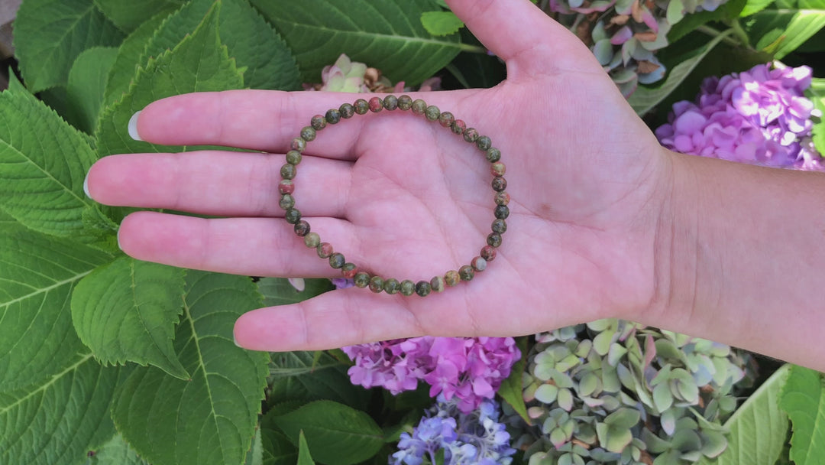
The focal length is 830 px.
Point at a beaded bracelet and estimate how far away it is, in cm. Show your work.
Position in the image: (339, 257)
Edge pixels: (286, 159), (504, 230)
Size in pixels = √((504 − 286)² + (230 − 159)²) = 229 px
Actual size ≈ 7.4 cm
Depth = focal length × actual size ÷ size in pixels = 830 × 7.4 ÷ 229 = 26.8 cm
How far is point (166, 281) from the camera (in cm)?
24.3
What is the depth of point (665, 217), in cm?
27.8
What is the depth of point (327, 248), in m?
0.27
